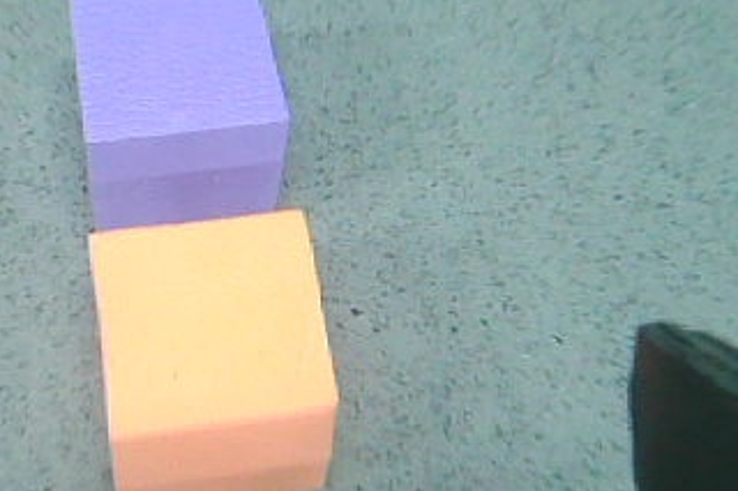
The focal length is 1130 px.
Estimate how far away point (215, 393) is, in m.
0.278
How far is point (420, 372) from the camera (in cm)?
35.1
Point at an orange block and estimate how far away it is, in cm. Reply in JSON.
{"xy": [217, 369], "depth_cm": 28.2}
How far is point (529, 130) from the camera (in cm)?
40.8
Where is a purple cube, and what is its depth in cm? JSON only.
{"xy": [178, 70], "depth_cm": 34.0}
